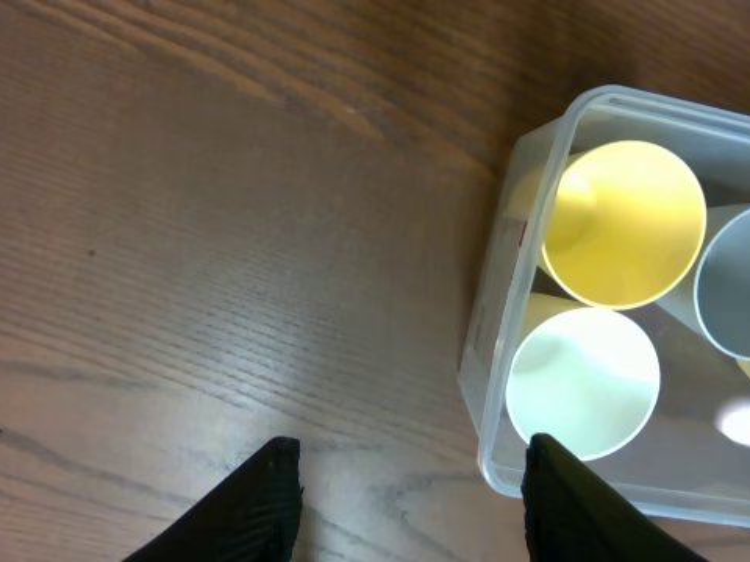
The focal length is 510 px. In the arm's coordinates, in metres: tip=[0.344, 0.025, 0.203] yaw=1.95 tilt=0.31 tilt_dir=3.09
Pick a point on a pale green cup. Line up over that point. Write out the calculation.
Pale green cup: pixel (582, 383)
Going straight down, the gripper lands at: (352, 277)
Error right in the image ≈ 0.111 m
Error up in the image ≈ -0.043 m
Image right, in the arm's axes = (cos(yaw), sin(yaw)) = (cos(1.95), sin(1.95)) = (-0.370, 0.929)
Image up, in the arm's axes = (-sin(yaw), cos(yaw)) = (-0.929, -0.370)
Move = error right * image right + error up * image up = 0.111 * (-0.370, 0.929) + (-0.043) * (-0.929, -0.370) = (-0.001, 0.119) m
New position = tip + move = (0.344, 0.025) + (-0.001, 0.119) = (0.343, 0.144) m
Length of the move = sqrt((-0.001)^2 + 0.119^2) = 0.119 m
Already lined up (within 0.02 m)? 0.119 >= 0.02, so no
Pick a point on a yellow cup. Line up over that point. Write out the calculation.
Yellow cup: pixel (624, 224)
Going straight down, the gripper lands at: (352, 277)
Error right in the image ≈ 0.145 m
Error up in the image ≈ 0.035 m
Image right, in the arm's axes = (cos(yaw), sin(yaw)) = (cos(1.95), sin(1.95)) = (-0.370, 0.929)
Image up, in the arm's axes = (-sin(yaw), cos(yaw)) = (-0.929, -0.370)
Move = error right * image right + error up * image up = 0.145 * (-0.370, 0.929) + 0.035 * (-0.929, -0.370) = (-0.086, 0.122) m
New position = tip + move = (0.344, 0.025) + (-0.086, 0.122) = (0.258, 0.147) m
Length of the move = sqrt((-0.086)^2 + 0.122^2) = 0.149 m
Already lined up (within 0.02 m)? 0.149 >= 0.02, so no
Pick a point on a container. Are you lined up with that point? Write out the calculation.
Container: pixel (499, 337)
Going straight down, the gripper lands at: (352, 277)
Error right in the image ≈ 0.060 m
Error up in the image ≈ -0.012 m
Image right, in the arm's axes = (cos(yaw), sin(yaw)) = (cos(1.95), sin(1.95)) = (-0.370, 0.929)
Image up, in the arm's axes = (-sin(yaw), cos(yaw)) = (-0.929, -0.370)
Move = error right * image right + error up * image up = 0.060 * (-0.370, 0.929) + (-0.012) * (-0.929, -0.370) = (-0.011, 0.060) m
New position = tip + move = (0.344, 0.025) + (-0.011, 0.060) = (0.333, 0.085) m
Length of the move = sqrt((-0.011)^2 + 0.060^2) = 0.061 m
Lined up (within 0.02 m)? 0.061 >= 0.02, so no
